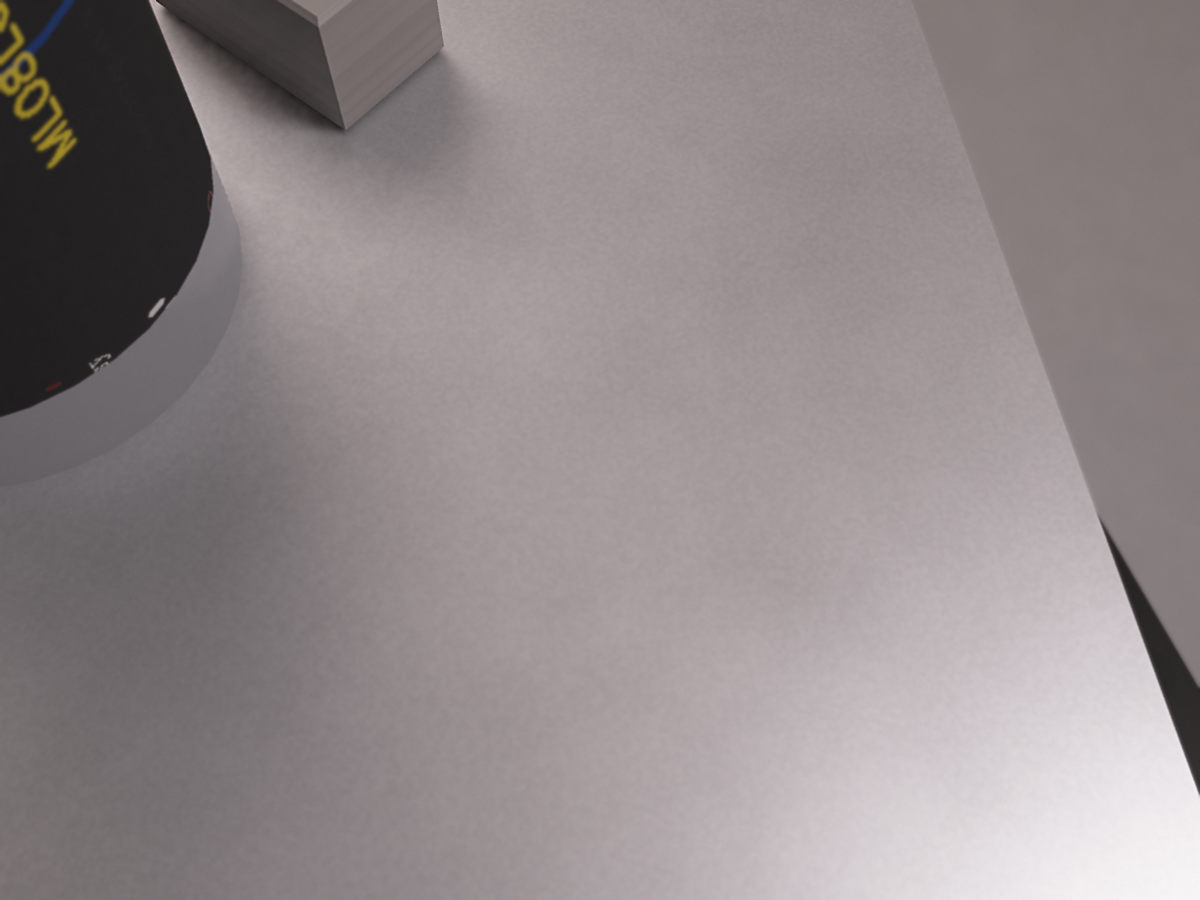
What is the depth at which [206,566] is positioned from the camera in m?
0.158

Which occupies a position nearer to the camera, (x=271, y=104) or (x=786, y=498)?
(x=786, y=498)

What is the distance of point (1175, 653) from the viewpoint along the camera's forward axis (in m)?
0.444

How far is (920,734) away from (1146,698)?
0.086ft

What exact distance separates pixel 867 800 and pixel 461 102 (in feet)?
0.368

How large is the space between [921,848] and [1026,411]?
0.057 m

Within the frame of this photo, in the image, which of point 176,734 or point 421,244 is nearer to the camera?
point 176,734

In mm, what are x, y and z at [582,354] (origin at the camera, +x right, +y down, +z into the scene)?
(-2, -12, 171)

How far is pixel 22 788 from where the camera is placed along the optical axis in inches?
5.72

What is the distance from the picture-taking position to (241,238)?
18.0 cm

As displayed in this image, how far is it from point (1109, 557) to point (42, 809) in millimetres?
125

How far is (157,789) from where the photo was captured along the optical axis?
145mm

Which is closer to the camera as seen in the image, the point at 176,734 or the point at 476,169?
the point at 176,734

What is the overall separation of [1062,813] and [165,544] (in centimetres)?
10.8

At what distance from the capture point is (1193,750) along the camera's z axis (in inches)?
16.88

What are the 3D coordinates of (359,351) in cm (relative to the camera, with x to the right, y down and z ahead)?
(-3.1, -1.3, 17.1)

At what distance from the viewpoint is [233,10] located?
0.604 feet

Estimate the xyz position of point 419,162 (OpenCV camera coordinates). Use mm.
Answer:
(-26, -41, 186)

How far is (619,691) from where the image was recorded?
0.150 metres

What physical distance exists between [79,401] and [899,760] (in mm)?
103

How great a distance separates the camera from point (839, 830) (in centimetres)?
14.2
